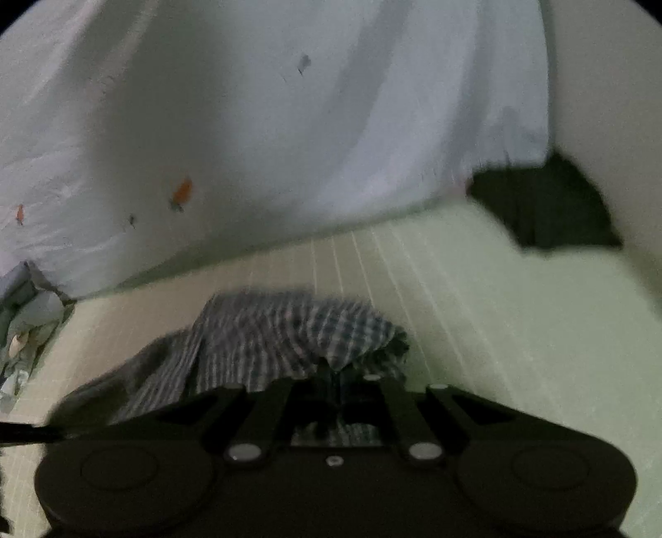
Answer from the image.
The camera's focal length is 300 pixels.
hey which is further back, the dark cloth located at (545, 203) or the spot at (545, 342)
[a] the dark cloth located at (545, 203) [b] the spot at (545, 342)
[a] the dark cloth located at (545, 203)

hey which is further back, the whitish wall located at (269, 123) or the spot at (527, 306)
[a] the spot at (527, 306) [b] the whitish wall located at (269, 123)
[b] the whitish wall located at (269, 123)

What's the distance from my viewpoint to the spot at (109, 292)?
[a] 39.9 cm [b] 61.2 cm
[b] 61.2 cm

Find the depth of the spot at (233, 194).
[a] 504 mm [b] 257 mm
[a] 504 mm

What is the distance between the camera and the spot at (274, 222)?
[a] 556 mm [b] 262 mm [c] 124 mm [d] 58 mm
[a] 556 mm

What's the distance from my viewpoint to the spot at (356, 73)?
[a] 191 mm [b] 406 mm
[b] 406 mm

